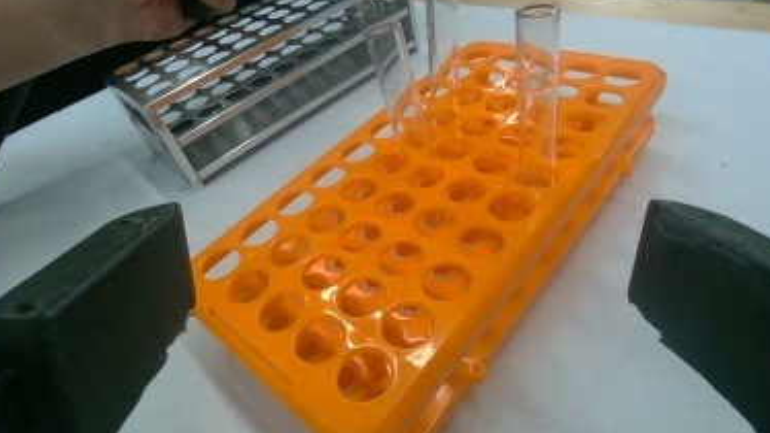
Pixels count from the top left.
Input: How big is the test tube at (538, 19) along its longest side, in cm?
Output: ~7.1 cm
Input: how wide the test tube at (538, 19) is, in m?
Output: ~0.014 m
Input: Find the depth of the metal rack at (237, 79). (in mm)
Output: ~343 mm
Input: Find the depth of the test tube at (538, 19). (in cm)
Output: ~15.3 cm
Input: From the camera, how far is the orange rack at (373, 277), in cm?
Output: ~17.3 cm
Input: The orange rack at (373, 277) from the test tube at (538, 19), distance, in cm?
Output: ~10.9 cm
